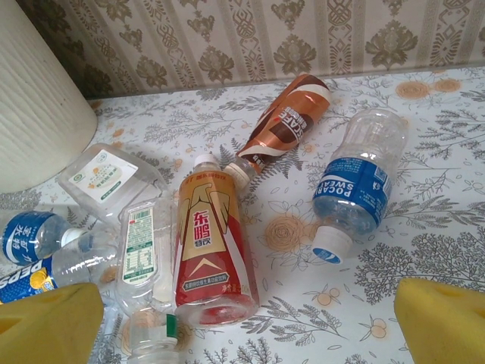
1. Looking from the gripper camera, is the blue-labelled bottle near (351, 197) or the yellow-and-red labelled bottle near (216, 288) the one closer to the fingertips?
yellow-and-red labelled bottle
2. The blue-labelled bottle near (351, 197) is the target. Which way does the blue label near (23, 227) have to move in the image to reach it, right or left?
right
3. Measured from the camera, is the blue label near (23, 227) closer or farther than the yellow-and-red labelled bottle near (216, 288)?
farther
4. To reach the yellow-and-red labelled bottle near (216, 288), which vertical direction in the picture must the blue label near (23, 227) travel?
down
